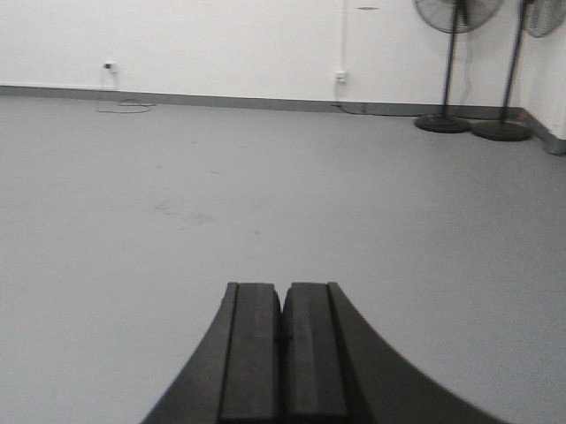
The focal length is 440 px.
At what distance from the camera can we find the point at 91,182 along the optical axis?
2.450 meters

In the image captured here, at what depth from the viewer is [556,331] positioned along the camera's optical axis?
53.63 inches

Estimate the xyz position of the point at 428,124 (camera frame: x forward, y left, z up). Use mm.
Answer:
(3207, -1065, 531)

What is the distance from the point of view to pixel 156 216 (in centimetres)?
206.8

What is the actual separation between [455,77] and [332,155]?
1.282 metres

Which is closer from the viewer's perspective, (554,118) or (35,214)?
(35,214)

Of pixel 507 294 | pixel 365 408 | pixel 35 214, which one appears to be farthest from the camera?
pixel 35 214

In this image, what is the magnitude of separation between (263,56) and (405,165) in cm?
164.4

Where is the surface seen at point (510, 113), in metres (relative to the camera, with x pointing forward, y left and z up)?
(3.326, -1.720, 0.635)

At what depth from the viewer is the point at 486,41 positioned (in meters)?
3.135

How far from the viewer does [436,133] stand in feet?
10.224

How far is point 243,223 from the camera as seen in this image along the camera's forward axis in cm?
200.4

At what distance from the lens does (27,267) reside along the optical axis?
1.714 metres

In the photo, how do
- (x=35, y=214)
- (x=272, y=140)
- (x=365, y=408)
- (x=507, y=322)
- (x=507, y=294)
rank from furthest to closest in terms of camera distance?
(x=272, y=140) → (x=35, y=214) → (x=507, y=294) → (x=507, y=322) → (x=365, y=408)

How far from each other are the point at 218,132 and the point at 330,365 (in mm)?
3203

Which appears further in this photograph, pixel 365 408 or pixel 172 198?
pixel 172 198

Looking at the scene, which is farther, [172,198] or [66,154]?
[66,154]

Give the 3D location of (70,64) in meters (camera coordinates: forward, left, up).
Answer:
(4.008, 1.926, 1.208)

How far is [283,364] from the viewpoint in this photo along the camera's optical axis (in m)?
0.114

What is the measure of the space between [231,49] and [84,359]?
2883mm

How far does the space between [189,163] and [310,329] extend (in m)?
2.625

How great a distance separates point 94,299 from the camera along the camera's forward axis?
1.532 metres

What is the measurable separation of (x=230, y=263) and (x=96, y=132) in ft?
6.883
